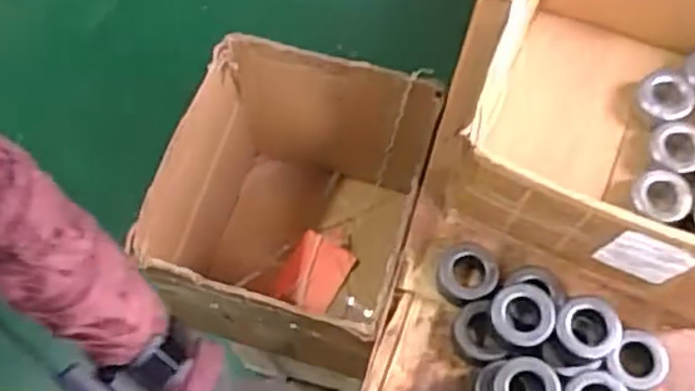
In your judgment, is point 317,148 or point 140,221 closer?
point 140,221

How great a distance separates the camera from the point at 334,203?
3.808ft

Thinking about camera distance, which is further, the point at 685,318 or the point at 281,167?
the point at 281,167

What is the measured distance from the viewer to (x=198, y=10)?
2026mm

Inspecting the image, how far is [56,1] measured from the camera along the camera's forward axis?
1880 mm

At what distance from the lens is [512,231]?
2.507ft

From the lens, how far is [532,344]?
712mm

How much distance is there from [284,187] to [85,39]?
98.5 centimetres

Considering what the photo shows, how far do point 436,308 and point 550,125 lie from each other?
25.4 centimetres

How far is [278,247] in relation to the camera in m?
1.133

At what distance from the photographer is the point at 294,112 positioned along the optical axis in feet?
3.544

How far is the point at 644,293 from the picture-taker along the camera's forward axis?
76.8 centimetres

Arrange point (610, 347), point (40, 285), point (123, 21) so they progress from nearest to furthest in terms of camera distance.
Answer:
point (40, 285), point (610, 347), point (123, 21)

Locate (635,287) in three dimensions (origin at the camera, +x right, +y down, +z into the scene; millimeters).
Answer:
(291, 93, 758)

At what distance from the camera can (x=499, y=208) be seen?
0.729m

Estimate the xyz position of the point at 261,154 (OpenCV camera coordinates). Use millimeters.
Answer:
(-138, -65, 1206)

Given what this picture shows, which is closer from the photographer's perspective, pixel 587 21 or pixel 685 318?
pixel 685 318

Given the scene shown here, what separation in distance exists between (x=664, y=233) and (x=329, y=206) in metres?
0.595

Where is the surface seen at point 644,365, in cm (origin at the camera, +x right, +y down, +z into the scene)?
(29.5, 16.9, 74.7)

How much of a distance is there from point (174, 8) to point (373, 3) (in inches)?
20.84

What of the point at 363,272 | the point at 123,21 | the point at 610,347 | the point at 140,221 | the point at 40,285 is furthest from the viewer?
the point at 123,21

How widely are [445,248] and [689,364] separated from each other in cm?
27.4

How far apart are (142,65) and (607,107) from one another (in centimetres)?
136.8
